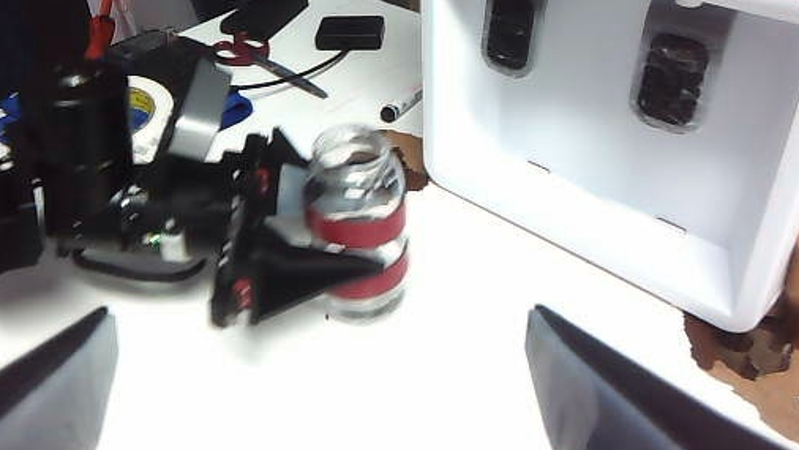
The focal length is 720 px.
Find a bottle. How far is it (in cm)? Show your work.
Pixel: (356, 188)
Endpoints: (308, 224), (402, 220)
Span in pixels = √((402 - 308)² + (224 - 220)²) = 94 px
Real span ≈ 5.5 cm
Distance from the camera = focal length × real span / span in pixels = 720 × 5.5 / 94 = 42.1 cm
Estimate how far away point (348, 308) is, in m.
0.46
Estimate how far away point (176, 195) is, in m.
0.42
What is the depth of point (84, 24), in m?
2.50
